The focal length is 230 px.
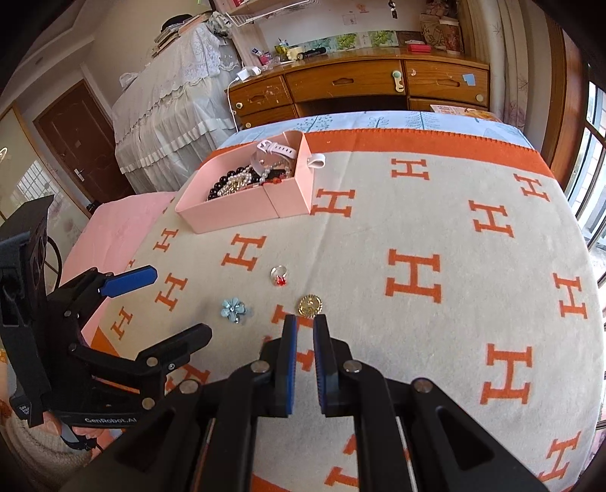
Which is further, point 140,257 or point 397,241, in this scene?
point 140,257

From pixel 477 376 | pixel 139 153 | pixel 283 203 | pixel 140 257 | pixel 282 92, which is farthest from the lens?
pixel 139 153

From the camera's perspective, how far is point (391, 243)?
19.5 centimetres

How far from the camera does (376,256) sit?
7.57 inches

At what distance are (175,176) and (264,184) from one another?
1.558 meters

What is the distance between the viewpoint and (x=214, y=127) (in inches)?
40.38

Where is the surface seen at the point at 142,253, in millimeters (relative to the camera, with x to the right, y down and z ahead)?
(-275, -13, 328)

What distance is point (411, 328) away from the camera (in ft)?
0.489

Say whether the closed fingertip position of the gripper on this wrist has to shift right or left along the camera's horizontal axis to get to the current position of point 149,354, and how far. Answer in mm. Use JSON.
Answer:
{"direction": "left", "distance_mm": 90}

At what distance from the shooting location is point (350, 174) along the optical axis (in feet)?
0.876

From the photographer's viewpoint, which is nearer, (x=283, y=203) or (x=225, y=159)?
(x=283, y=203)

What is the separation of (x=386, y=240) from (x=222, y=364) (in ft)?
0.593

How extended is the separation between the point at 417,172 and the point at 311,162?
12.7 cm

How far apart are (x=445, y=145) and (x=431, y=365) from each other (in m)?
0.288

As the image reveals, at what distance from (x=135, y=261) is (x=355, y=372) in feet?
1.310

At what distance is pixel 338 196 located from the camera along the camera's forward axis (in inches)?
9.83

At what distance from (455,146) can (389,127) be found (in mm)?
118

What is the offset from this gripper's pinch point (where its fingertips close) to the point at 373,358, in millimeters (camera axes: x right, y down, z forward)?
(47, 32, 17)

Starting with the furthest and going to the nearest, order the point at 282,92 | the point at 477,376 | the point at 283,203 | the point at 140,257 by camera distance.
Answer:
the point at 282,92
the point at 140,257
the point at 283,203
the point at 477,376

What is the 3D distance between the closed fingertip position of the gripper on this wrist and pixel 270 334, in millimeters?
63

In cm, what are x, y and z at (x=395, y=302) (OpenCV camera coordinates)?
(6.9, 3.2, 16.4)

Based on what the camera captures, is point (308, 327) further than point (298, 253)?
No

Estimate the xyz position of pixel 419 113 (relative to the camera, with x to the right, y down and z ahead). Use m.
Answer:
(0.218, -0.277, 0.330)

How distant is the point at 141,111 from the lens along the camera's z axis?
1.110 metres

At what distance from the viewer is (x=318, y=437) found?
4.88 inches

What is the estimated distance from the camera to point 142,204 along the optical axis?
0.804m

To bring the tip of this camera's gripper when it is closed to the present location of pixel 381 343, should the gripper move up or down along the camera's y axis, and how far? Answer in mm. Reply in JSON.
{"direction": "down", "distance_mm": 22}
